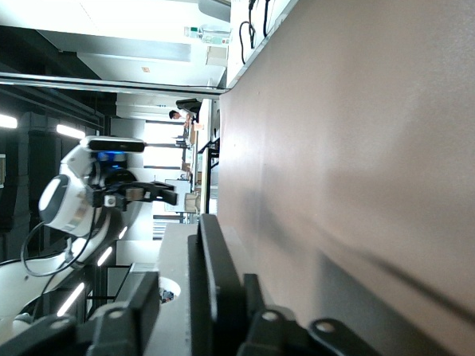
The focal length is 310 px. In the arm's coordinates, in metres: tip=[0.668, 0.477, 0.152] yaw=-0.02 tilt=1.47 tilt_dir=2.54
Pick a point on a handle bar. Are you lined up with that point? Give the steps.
Handle bar: at (212, 287)
Spot straight below the gripper: (451, 288)
Offset right in the picture ≈ 0.018 m (measured parallel to the ground, though from here the point appears left of the landing spot)
Offset up in the picture ≈ -0.001 m
Picture right, in the arm's axes = (cos(yaw), sin(yaw)) = (cos(-0.02), sin(-0.02)) = (1.000, -0.020)
Picture up, in the arm's axes = (-sin(yaw), cos(yaw)) = (0.020, 1.000)
Move = offset right × picture right + offset up × picture up = 0.018 × (1.000, -0.020) + (-0.001) × (0.020, 1.000) = (0.018, -0.001) m
New position = tip + move = (0.668, 0.477) + (0.018, -0.001) = (0.686, 0.476) m
Length of the move = √(0.018² + (-0.001)²) = 0.018 m
Lined up (within 0.02 m)? 0.018 < 0.02, so yes
